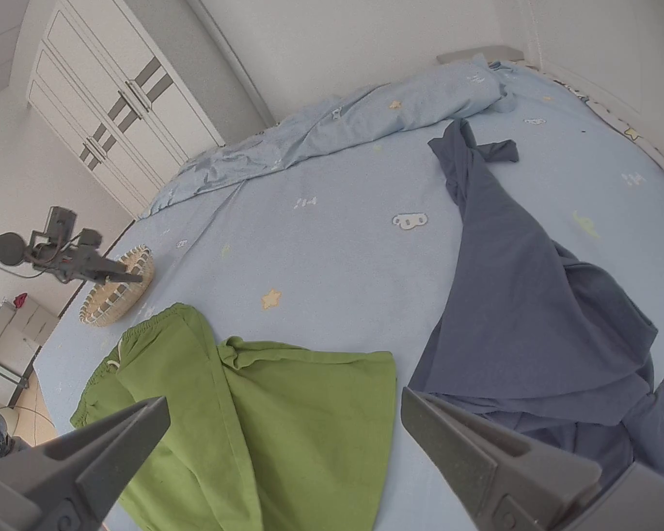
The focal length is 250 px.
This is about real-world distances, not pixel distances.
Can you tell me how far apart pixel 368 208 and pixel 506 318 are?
28.5 cm

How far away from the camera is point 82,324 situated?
1.891 ft

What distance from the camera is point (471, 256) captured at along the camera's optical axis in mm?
268

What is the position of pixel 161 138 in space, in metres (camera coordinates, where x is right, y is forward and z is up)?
(-1.054, 1.274, 0.844)

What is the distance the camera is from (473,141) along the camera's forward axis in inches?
14.58

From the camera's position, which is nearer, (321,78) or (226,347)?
(226,347)

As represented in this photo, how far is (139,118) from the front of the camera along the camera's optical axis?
115.9 cm

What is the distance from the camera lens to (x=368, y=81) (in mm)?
1327

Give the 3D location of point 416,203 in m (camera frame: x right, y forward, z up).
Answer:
(0.137, 0.399, 0.099)

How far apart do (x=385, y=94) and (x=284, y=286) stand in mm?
619

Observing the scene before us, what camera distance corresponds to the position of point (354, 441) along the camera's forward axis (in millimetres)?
202

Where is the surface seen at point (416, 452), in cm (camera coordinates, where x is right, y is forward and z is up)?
(7.9, 18.4, -15.7)

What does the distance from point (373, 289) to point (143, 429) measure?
285mm

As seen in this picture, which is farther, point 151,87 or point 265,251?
point 151,87

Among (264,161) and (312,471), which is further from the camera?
(264,161)

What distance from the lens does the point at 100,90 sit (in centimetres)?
98.5

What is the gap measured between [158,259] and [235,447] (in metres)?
0.641

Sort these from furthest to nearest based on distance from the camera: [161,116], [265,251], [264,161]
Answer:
1. [161,116]
2. [264,161]
3. [265,251]

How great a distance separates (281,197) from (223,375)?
429 mm

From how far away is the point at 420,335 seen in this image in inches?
10.16

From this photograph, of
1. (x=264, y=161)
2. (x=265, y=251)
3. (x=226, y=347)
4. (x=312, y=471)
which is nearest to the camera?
(x=312, y=471)

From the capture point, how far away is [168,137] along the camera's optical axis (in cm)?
126.8

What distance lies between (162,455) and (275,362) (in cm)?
19.1
